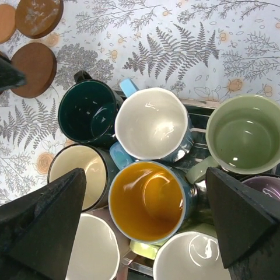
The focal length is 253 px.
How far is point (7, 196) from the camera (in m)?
0.462
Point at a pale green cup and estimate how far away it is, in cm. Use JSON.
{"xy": [248, 134], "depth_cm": 34.6}
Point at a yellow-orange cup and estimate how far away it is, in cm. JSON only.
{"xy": [154, 201], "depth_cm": 33.4}
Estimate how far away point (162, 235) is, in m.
0.261
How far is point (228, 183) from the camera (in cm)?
11.3
